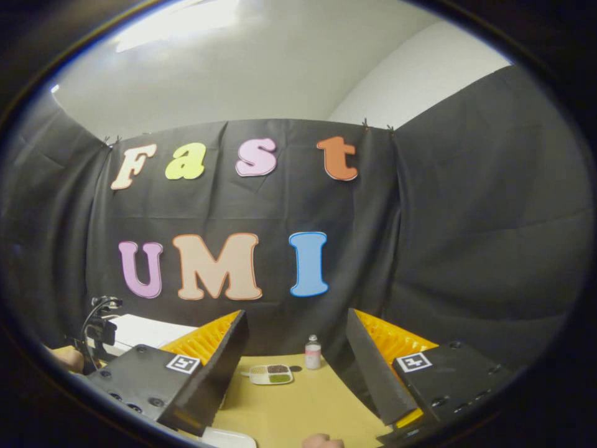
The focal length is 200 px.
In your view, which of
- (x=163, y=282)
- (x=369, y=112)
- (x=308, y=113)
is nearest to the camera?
(x=163, y=282)

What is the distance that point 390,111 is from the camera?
1124 mm

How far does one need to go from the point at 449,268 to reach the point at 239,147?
109.8cm

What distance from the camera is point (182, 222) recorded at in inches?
30.17

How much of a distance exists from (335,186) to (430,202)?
0.445 m

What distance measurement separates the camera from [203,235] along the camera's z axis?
776 millimetres

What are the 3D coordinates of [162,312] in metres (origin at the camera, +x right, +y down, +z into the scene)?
(-0.615, 0.449, 0.658)

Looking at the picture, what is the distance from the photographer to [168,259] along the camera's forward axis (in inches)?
28.31

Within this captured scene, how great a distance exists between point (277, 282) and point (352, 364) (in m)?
0.672

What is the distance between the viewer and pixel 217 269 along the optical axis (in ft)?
2.474

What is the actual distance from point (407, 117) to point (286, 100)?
61.88 inches

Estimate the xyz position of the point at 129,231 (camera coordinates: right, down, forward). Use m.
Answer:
(-0.802, 0.032, 0.687)

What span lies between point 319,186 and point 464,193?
0.628 metres

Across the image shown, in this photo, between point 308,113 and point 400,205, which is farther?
point 308,113

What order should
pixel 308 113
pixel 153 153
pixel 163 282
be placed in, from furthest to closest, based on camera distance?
pixel 308 113 → pixel 153 153 → pixel 163 282

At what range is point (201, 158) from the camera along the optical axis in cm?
84.4

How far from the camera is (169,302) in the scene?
2.238ft

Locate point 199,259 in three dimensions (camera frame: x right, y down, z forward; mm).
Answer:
(-413, 168, 748)

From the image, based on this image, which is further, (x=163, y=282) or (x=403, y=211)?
(x=403, y=211)

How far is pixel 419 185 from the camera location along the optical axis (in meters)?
0.767

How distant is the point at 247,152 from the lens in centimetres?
89.8

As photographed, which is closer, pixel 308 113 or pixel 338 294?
pixel 338 294

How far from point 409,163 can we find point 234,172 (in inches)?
33.28
